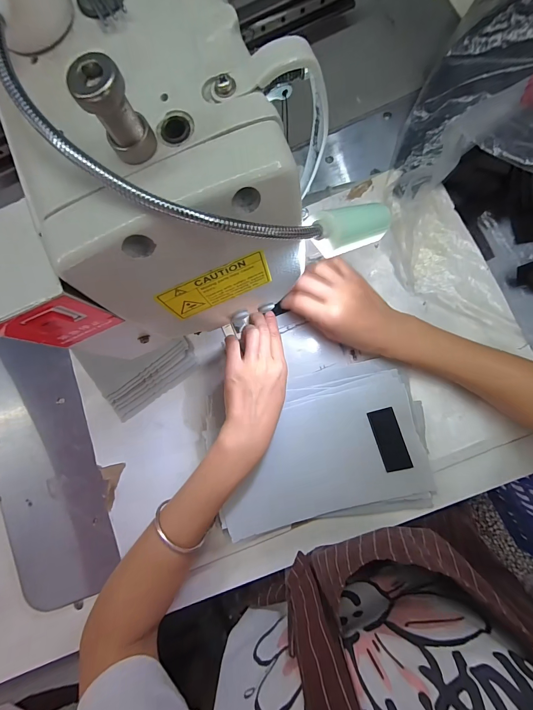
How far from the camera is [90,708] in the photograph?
0.246m

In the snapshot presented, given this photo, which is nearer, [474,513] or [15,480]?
[15,480]

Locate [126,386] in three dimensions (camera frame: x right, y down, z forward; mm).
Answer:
(-161, 36, 371)

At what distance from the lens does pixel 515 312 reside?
0.348 m

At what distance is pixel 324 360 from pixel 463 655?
0.252m

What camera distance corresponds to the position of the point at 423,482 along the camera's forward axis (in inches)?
12.15

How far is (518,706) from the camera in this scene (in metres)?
0.172

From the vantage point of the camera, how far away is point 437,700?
18.5 cm

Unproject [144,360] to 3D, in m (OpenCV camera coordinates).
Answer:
(-0.139, 0.006, 0.369)

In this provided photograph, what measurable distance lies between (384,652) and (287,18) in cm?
61.5

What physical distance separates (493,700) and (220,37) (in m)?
0.352

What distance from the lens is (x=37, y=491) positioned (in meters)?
0.382

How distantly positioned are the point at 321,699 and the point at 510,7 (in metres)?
0.621

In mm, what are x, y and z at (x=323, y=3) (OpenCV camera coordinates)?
(67, -413, 378)

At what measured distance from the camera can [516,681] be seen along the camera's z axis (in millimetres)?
180

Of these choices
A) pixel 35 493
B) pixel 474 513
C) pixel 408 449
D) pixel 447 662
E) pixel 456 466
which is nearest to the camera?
pixel 447 662

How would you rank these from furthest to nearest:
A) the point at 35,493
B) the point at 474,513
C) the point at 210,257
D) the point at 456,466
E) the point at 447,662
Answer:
the point at 474,513 > the point at 35,493 > the point at 456,466 > the point at 447,662 > the point at 210,257

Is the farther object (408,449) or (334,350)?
(334,350)

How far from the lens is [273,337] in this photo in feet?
1.125

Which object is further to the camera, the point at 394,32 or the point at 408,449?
the point at 394,32

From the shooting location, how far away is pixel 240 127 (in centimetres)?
12.8

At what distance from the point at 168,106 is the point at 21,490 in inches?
17.46

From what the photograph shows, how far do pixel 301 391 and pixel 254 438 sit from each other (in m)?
0.082
